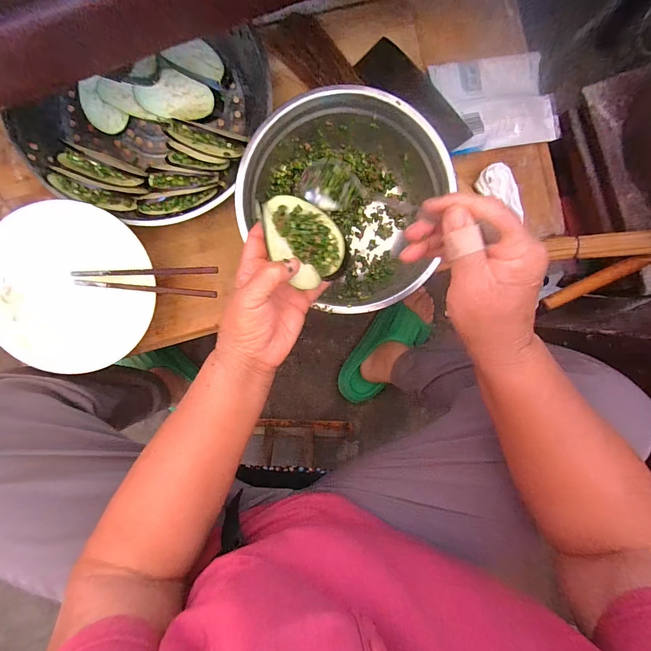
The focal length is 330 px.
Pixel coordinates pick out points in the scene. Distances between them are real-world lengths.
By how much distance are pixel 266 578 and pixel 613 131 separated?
0.739 meters

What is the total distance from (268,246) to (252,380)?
0.124 meters

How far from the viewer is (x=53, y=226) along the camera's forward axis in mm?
367

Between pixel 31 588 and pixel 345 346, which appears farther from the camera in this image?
pixel 345 346

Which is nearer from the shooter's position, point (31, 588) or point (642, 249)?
point (31, 588)

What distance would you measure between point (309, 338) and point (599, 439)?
0.551 m

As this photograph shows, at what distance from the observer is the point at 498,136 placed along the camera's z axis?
458 mm

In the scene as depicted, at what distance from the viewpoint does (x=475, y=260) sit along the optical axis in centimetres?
22.5

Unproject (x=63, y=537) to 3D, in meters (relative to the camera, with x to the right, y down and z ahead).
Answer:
(-0.275, 0.222, 0.342)

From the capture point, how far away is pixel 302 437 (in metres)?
0.707

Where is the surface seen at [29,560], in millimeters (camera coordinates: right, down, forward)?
(-289, 230, 319)

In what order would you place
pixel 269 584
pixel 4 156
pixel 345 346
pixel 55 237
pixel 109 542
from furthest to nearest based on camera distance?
pixel 345 346 → pixel 4 156 → pixel 55 237 → pixel 109 542 → pixel 269 584

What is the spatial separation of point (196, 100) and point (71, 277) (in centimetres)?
26.8

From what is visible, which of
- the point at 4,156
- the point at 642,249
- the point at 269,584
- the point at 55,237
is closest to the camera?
the point at 269,584

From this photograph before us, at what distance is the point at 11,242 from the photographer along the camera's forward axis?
371 mm

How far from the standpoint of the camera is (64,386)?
0.363 meters

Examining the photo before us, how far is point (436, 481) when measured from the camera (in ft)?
1.267

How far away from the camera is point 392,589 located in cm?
23.3

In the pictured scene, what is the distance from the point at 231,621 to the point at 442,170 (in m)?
0.444

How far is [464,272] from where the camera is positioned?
22.8 centimetres

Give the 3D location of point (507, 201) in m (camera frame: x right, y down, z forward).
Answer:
(0.250, -0.171, 0.448)

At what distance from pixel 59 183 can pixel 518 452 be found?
55.9 centimetres

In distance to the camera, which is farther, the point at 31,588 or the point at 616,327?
the point at 616,327
